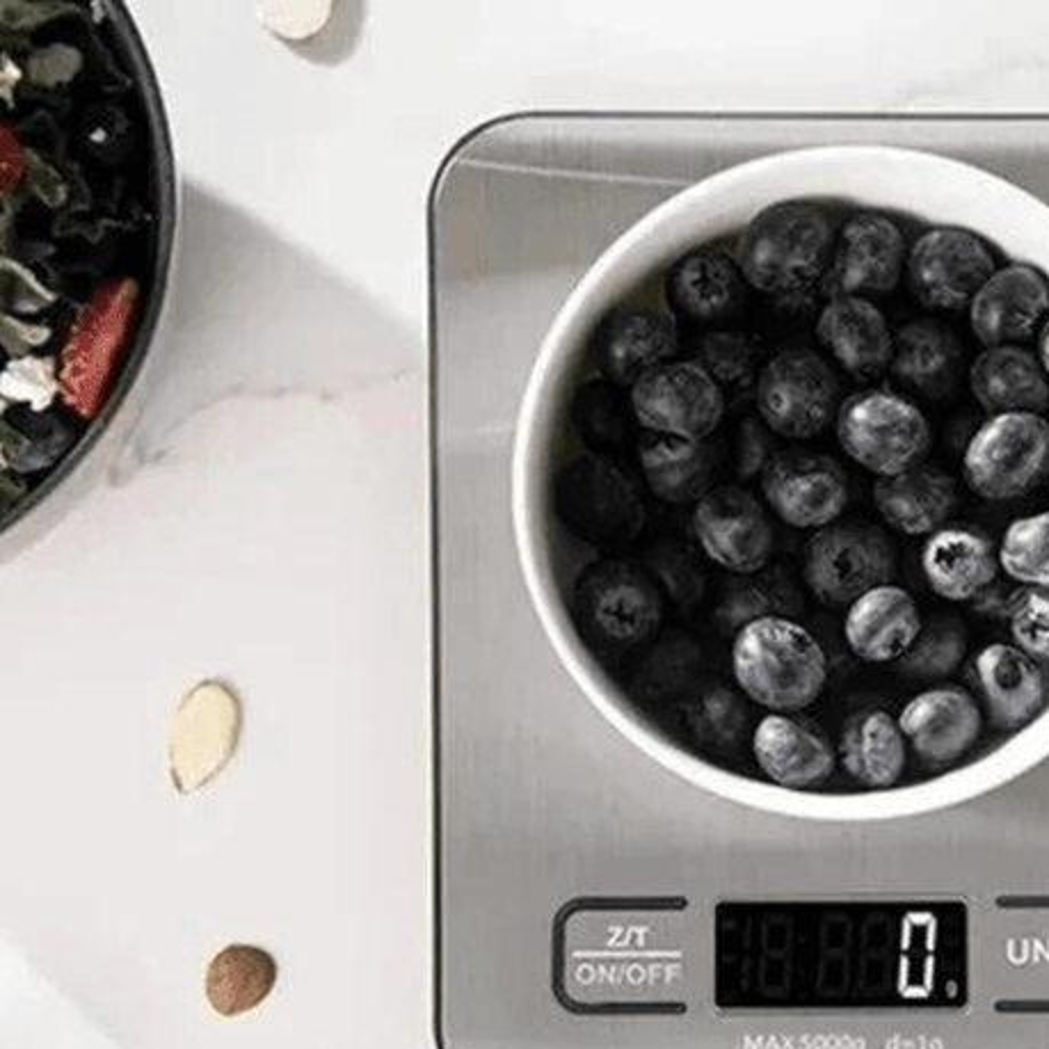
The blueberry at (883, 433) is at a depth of 0.679m.
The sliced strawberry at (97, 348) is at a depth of 0.704m.
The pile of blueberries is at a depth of 0.686m.
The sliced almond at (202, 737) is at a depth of 0.733m.
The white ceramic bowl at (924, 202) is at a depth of 0.689m.
